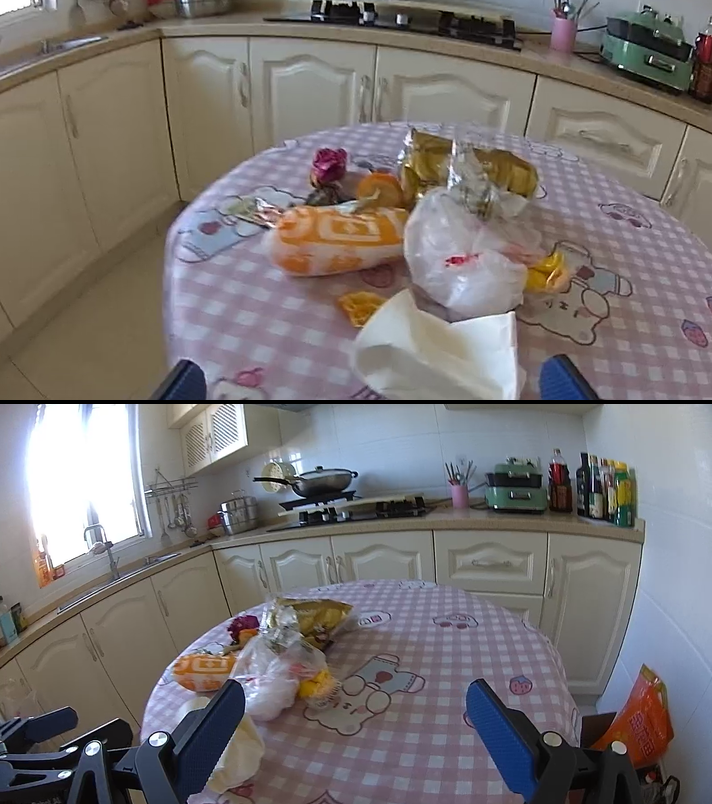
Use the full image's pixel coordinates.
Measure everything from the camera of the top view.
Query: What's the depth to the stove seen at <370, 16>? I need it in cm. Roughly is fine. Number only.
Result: 105
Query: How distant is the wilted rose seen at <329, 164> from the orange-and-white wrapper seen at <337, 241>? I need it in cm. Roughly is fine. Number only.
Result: 13
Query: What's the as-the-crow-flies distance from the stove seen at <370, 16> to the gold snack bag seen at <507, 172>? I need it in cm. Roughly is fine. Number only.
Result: 92
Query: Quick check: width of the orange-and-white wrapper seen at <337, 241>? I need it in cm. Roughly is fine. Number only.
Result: 5
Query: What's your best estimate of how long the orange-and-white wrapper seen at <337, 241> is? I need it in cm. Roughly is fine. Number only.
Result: 10
